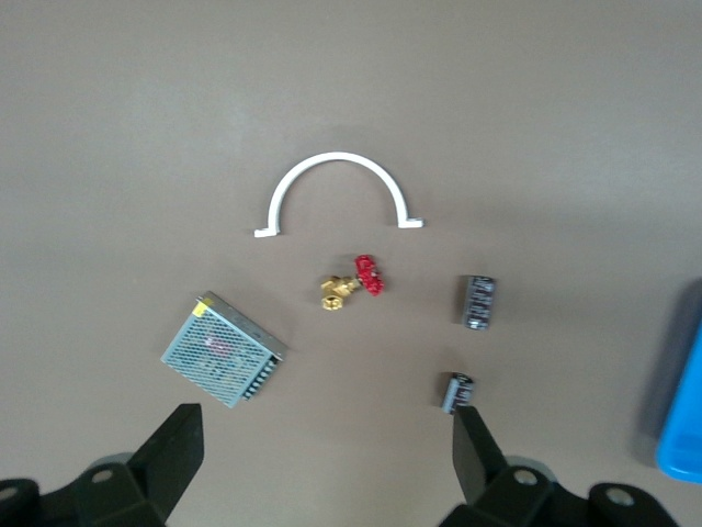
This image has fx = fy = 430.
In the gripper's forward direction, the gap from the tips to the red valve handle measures 332 millimetres.
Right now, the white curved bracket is 358 millimetres from the gripper tips.
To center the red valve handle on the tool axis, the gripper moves 27 millimetres to the right and 25 millimetres up.
